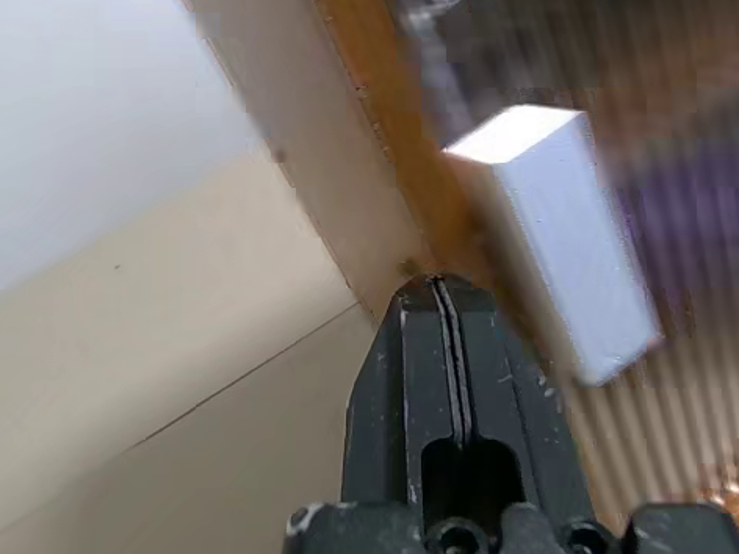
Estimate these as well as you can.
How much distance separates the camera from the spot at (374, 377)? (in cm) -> Close to 7.9 cm.
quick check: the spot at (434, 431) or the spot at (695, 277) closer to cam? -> The closer one is the spot at (434, 431).
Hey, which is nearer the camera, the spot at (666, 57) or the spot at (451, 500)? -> The nearer one is the spot at (451, 500).
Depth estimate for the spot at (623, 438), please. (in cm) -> The spot at (623, 438) sits about 15.1 cm away.
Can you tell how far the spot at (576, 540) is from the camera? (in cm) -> I'd say 6.3 cm.
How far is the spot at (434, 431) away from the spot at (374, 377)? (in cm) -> Straight line: 1.2 cm.
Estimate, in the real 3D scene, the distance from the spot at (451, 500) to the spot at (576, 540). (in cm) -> roughly 1.5 cm
